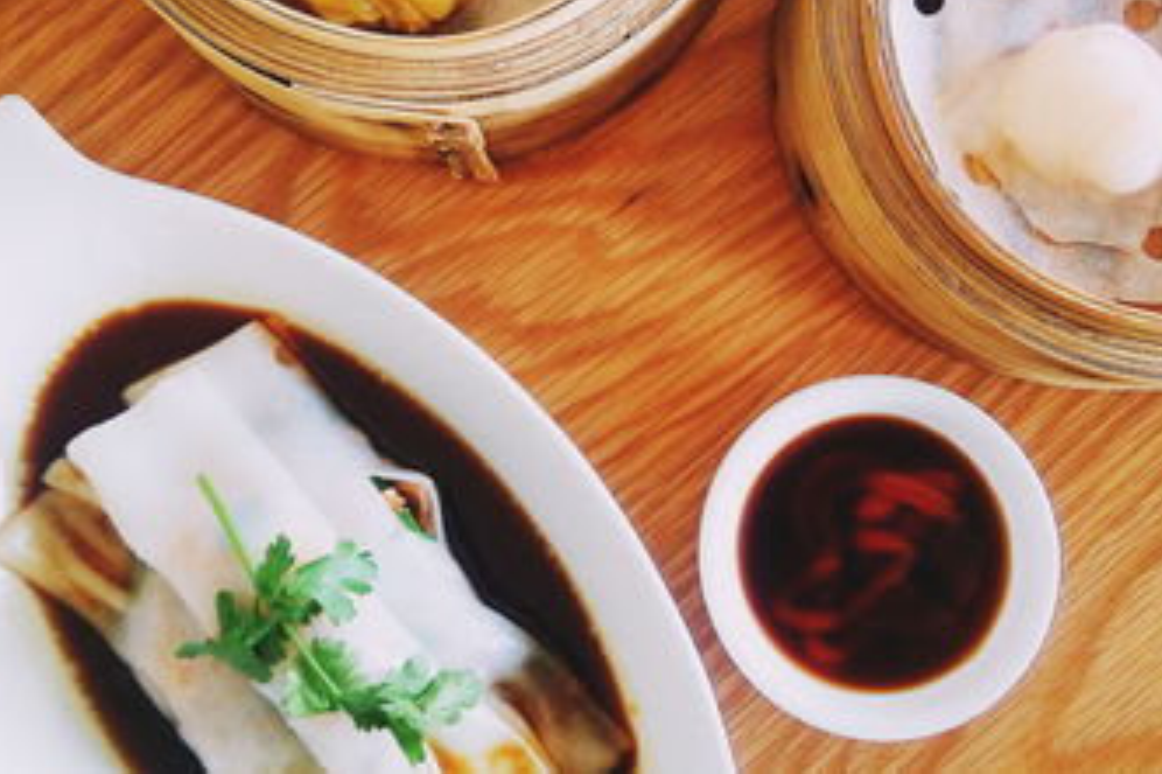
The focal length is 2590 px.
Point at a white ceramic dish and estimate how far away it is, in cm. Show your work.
Pixel: (1002, 632)
Edges: (771, 408), (992, 702)
Size in the image = √((992 - 771)² + (702 - 408)²) = 368 px
True size ≈ 8.0 cm
Distance = focal length × true size / size in the image = 2590 × 8.0 / 368 = 56.3 cm
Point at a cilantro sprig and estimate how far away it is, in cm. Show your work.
Pixel: (323, 660)
Edges: (197, 485), (439, 726)
Size in the image = √((439 - 197)² + (726 - 485)²) = 342 px
True size ≈ 7.1 cm
Distance = focal length × true size / size in the image = 2590 × 7.1 / 342 = 53.8 cm
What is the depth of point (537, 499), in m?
0.56
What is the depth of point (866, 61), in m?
0.52
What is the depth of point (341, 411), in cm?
57.9
